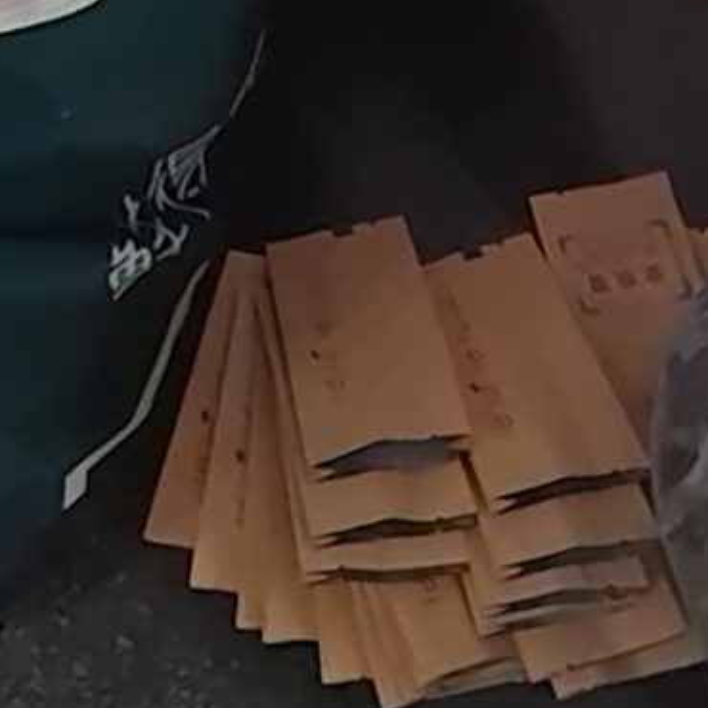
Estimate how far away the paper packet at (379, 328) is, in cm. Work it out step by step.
Endpoints: (354, 227), (398, 442)
Physical span ≈ 7.4 cm
Span in pixels = √((398 − 354)² + (442 − 227)²) = 219 px
Focal length ≈ 1120 px
Depth = focal length × physical span / span in pixels = 1120 × 7.4 / 219 = 37.8 cm
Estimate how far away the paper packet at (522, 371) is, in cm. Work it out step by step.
Endpoints: (495, 243), (567, 486)
Physical span ≈ 8.4 cm
Span in pixels = √((567 − 495)² + (486 − 243)²) = 253 px
Depth = focal length × physical span / span in pixels = 1120 × 8.4 / 253 = 37.2 cm
